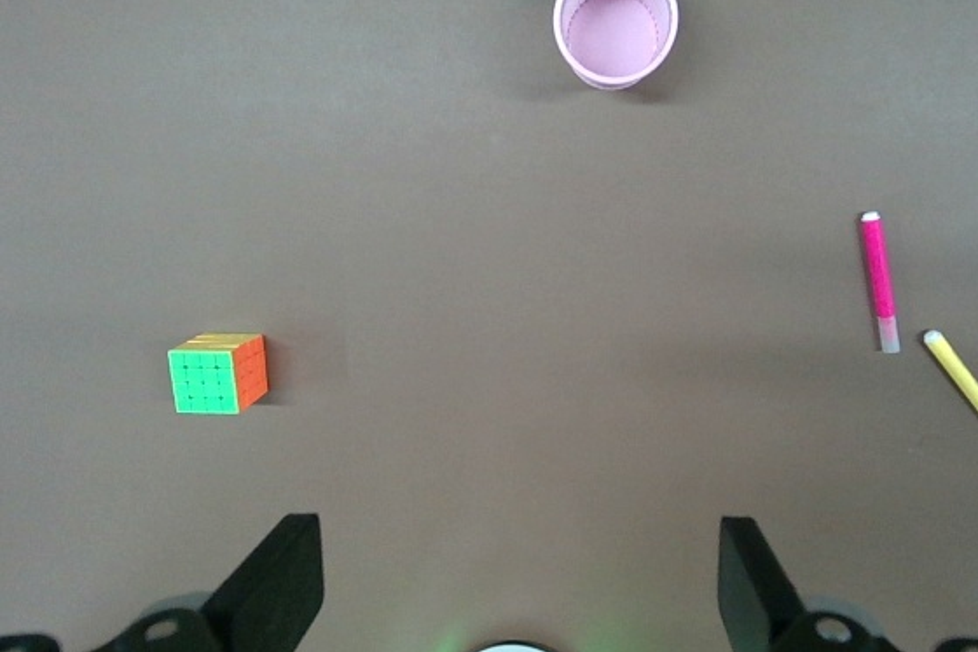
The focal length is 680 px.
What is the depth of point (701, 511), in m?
0.679
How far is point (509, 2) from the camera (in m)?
0.582
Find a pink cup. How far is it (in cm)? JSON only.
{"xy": [615, 6], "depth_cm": 57.3}
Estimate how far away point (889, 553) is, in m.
0.678
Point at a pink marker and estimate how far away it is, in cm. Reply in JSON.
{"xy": [870, 222], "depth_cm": 59.8}
